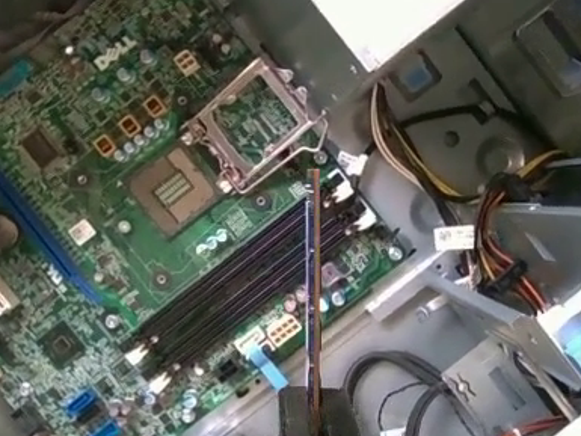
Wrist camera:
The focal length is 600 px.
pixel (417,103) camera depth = 36.5 cm
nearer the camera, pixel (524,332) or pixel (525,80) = pixel (524,332)
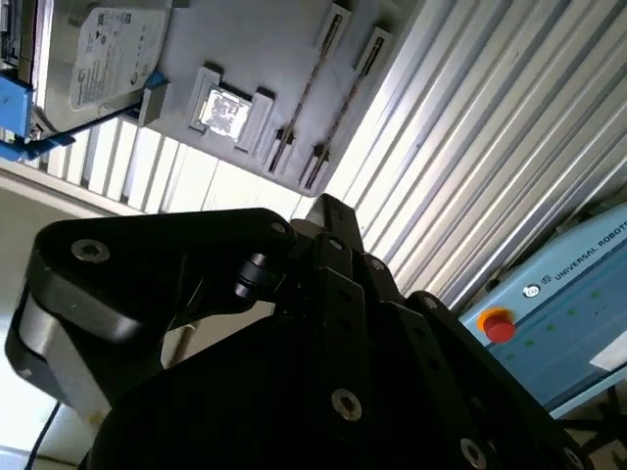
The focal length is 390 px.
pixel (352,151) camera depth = 36.3 cm
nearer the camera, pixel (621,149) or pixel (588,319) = pixel (621,149)
